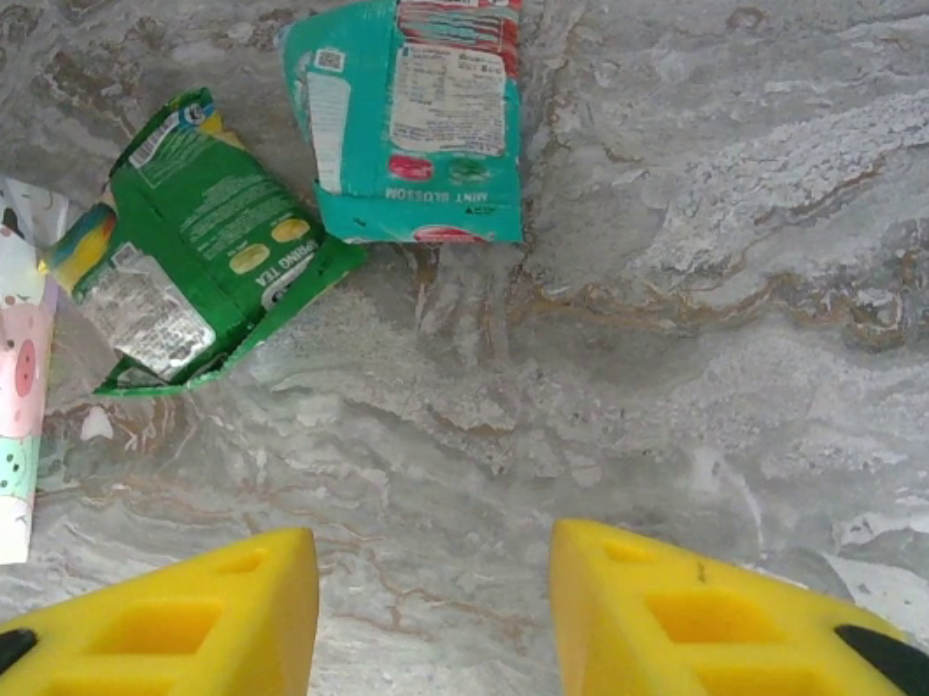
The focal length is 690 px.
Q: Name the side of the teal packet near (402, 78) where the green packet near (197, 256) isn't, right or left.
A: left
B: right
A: B
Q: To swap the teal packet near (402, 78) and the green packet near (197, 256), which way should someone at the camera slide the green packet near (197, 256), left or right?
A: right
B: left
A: A
